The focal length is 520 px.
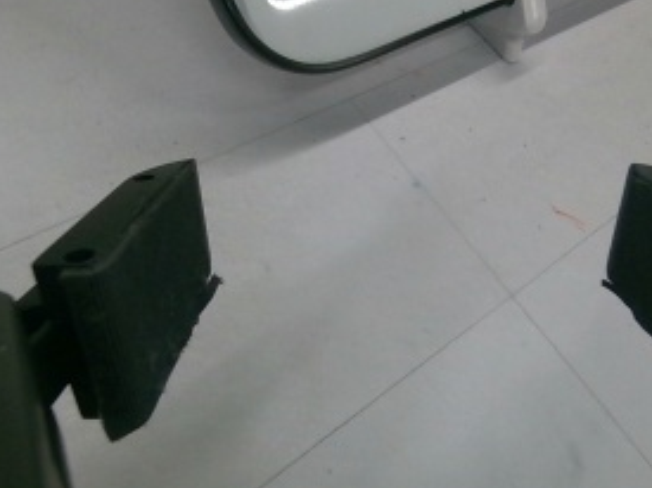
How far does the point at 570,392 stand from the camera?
0.494 feet

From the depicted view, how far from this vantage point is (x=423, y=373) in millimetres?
149

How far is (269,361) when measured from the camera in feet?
0.480

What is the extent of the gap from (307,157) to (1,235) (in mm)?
93

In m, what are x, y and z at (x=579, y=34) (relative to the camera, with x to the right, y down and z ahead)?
(0.118, -0.098, 0.227)

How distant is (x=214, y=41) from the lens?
0.198 meters

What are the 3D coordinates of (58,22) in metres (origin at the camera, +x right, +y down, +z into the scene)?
(-0.095, -0.079, 0.193)

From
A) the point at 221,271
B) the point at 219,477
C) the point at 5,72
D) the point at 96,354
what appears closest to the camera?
the point at 96,354

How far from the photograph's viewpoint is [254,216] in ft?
0.546

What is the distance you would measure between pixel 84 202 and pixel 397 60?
12.6 centimetres

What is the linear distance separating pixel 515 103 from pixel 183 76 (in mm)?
128

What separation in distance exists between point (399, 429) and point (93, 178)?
0.391ft

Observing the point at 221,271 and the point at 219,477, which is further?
the point at 221,271

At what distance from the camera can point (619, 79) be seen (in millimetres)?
217

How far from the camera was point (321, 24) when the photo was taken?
15.5 cm

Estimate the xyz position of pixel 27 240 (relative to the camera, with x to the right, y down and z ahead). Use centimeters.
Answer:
(-8.4, -0.1, 15.5)

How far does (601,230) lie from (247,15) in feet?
0.459

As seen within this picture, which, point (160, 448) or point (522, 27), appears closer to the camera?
point (160, 448)

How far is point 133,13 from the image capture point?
199 mm

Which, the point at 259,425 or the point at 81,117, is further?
the point at 81,117

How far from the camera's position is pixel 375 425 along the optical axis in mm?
141

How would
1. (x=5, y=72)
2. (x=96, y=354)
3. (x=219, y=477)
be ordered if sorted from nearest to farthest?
(x=96, y=354)
(x=219, y=477)
(x=5, y=72)

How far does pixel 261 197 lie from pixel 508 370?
0.311 feet
